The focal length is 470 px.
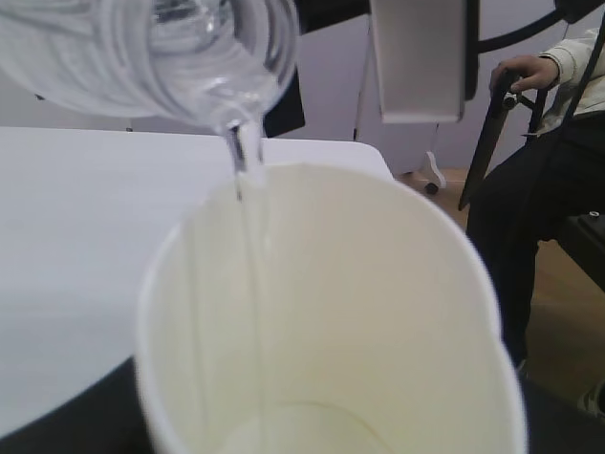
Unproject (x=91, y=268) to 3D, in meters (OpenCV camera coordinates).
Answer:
(-0.133, 0.026, 0.299)

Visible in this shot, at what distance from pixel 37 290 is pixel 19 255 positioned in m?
0.040

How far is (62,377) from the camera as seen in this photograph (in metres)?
0.230

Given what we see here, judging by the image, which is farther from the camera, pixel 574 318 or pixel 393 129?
pixel 393 129

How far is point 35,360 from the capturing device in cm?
23.7

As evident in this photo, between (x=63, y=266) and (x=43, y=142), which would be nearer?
(x=63, y=266)

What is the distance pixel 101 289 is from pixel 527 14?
1.549 metres

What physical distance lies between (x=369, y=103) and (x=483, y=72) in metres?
0.386

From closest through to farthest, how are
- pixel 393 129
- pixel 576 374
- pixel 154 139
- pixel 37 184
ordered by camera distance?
pixel 37 184 → pixel 154 139 → pixel 576 374 → pixel 393 129

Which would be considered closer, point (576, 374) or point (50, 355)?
point (50, 355)

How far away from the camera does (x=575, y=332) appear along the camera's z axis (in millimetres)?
1191

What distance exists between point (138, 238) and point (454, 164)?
5.131ft

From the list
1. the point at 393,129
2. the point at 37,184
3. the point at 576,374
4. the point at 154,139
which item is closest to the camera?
the point at 37,184

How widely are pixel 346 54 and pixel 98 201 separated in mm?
1200

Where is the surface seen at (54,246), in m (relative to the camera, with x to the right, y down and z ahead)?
(-0.164, 0.012, 0.314)

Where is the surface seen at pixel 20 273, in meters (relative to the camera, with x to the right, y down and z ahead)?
(-0.171, 0.028, 0.289)

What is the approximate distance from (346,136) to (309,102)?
0.580 feet

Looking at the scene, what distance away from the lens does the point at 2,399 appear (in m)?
0.217

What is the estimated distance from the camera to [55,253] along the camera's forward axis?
1.009ft

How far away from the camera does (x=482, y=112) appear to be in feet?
5.304

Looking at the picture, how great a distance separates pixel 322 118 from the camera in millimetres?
1522

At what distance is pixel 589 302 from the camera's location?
4.244 feet

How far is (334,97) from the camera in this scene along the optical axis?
148.6 cm
